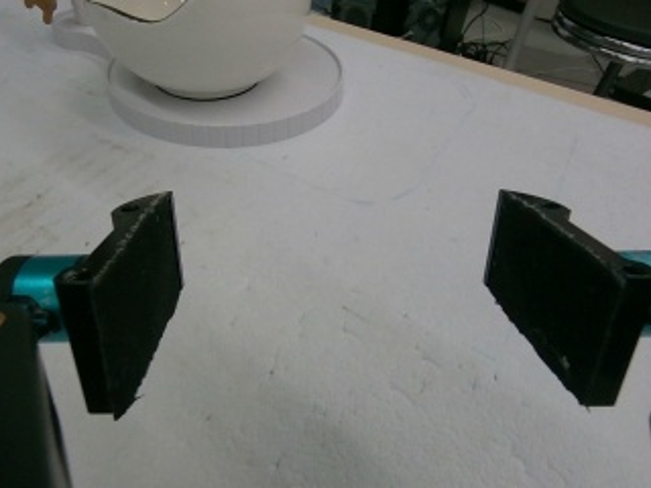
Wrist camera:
Between point (3, 238) and the bowl at (194, 47), the lens is nearest to point (3, 238).
The distance from the camera to point (617, 234) exceeds that to point (641, 387) by 7 centimetres.
The distance from the camera to point (224, 214) minus the distance to point (621, 403) comes out to 5 centimetres.
The camera sees point (458, 157) at a depth of 28 centimetres.
